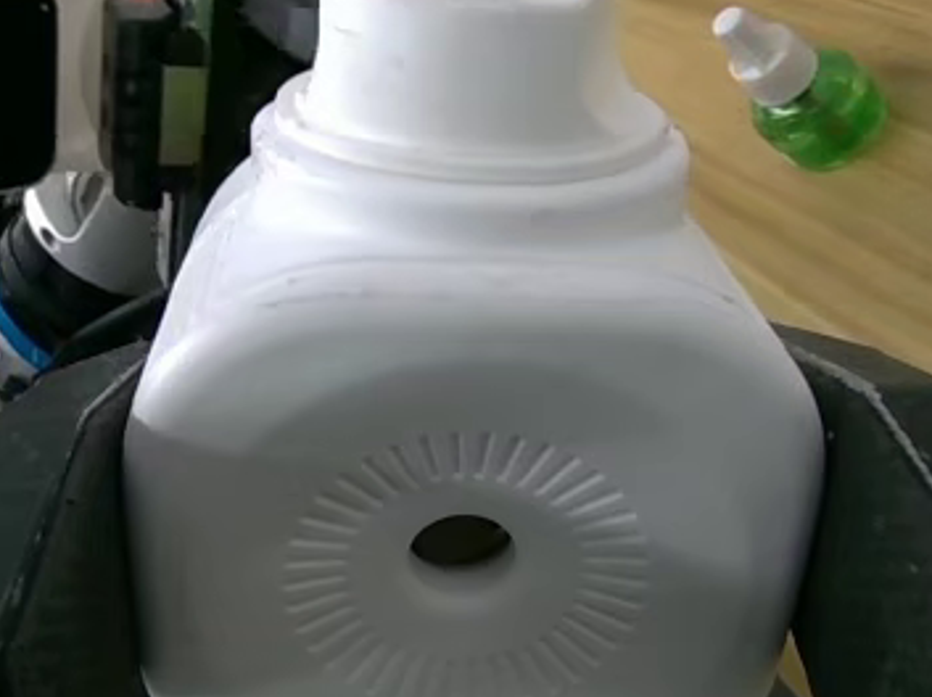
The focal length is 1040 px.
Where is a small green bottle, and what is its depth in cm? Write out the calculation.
Position in the image: (822, 109)
Opposite edges: (754, 121), (827, 48)
Apparent span = √((827 − 754)² + (121 − 48)²) = 103 px
True span ≈ 3.8 cm
Distance = focal length × true span ÷ apparent span = 1040 × 3.8 ÷ 103 = 38.4 cm
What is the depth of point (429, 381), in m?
0.073
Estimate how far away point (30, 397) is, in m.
0.085
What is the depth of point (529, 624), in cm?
8.5
